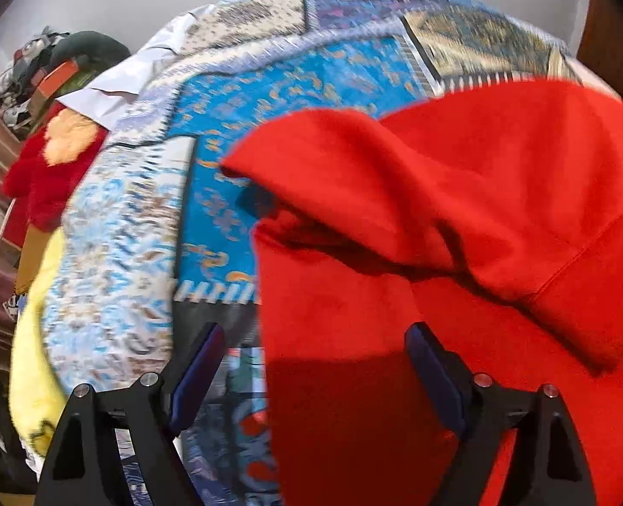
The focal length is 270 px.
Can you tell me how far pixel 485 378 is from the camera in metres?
0.066

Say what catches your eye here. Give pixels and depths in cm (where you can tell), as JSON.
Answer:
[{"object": "patterned blue bedspread", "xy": [297, 90], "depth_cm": 23.0}, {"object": "large red garment", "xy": [464, 219], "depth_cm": 11.8}, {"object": "yellow blanket", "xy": [35, 357]}]

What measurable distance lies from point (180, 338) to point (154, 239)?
0.201 feet

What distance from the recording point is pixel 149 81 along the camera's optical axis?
1.000ft

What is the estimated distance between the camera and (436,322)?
121 mm

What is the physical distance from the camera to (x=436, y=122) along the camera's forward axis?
0.528 feet

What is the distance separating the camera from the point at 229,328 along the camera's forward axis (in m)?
0.148

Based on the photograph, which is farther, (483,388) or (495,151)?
(495,151)

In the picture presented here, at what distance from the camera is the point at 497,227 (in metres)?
0.117

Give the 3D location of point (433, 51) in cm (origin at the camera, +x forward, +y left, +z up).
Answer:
(19.2, -12.5, 20.9)

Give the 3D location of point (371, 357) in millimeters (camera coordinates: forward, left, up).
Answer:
(120, -29, -51)

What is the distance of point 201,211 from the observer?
166mm

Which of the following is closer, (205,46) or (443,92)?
(443,92)

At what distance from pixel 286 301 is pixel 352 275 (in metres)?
0.040

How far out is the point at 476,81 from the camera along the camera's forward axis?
0.170 metres

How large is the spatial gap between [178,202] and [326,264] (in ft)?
0.349

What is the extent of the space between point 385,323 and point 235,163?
124 millimetres

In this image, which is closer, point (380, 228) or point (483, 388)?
point (483, 388)
